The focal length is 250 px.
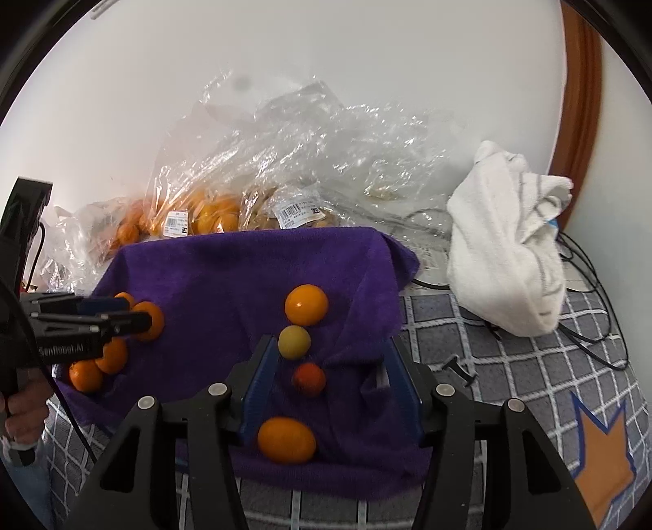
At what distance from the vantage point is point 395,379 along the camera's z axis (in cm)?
9.3

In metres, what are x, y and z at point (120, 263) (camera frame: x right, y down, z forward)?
(-0.274, -0.018, 0.239)

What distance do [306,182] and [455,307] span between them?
0.21 m

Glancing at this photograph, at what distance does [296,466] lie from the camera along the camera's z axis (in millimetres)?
108

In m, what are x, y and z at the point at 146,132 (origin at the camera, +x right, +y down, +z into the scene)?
(-0.319, -0.249, 0.286)

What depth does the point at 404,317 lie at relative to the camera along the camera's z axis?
0.687 ft

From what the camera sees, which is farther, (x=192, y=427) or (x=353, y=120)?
(x=353, y=120)

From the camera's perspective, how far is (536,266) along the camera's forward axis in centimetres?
14.7

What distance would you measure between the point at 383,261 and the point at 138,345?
251 millimetres

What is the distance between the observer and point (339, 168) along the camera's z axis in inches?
11.31

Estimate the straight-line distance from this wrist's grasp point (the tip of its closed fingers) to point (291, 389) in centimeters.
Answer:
6.3

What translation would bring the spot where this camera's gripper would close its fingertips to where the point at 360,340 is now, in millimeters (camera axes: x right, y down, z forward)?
(19, 8, 45)

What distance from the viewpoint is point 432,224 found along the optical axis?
0.28 metres

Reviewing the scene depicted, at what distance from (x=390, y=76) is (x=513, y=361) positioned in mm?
366

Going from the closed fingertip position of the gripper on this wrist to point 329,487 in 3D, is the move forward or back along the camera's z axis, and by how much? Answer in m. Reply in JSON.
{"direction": "back", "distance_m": 0.030}

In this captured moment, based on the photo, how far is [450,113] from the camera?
0.28 m

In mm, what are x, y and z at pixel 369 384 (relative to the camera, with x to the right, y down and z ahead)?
(26, 73, 159)

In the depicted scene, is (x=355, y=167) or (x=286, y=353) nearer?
(x=286, y=353)

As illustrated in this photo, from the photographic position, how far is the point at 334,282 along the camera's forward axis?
0.751ft

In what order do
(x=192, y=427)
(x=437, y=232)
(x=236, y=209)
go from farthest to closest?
1. (x=236, y=209)
2. (x=437, y=232)
3. (x=192, y=427)

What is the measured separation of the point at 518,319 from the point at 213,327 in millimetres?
261

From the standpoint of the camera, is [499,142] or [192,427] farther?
[499,142]

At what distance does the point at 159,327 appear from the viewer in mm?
192

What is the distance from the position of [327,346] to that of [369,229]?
11.4 centimetres

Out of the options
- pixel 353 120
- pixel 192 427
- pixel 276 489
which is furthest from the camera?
pixel 353 120

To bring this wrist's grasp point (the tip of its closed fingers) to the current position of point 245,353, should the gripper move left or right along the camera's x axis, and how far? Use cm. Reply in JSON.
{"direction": "left", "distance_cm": 7.0}

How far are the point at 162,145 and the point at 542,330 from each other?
1.668ft
